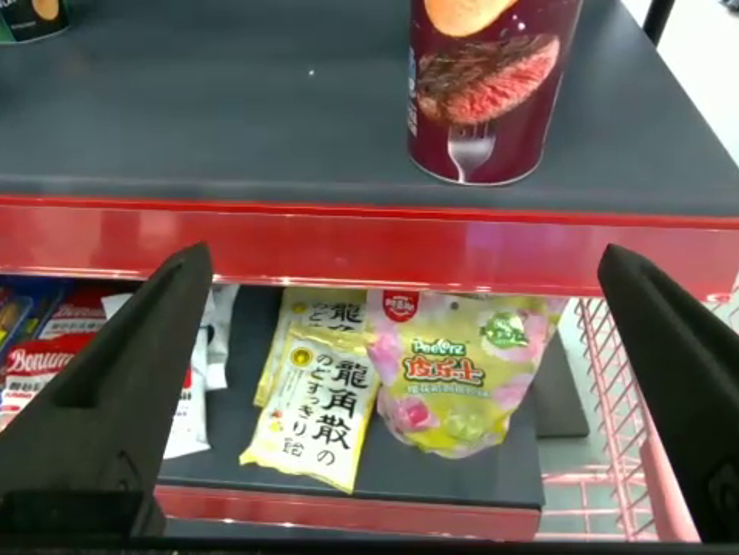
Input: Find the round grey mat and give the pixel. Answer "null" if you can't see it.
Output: null
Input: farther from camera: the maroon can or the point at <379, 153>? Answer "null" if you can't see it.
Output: the point at <379, 153>
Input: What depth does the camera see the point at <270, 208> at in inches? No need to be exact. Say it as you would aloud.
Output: nine inches
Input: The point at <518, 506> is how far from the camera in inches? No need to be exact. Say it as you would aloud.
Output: twenty-one inches
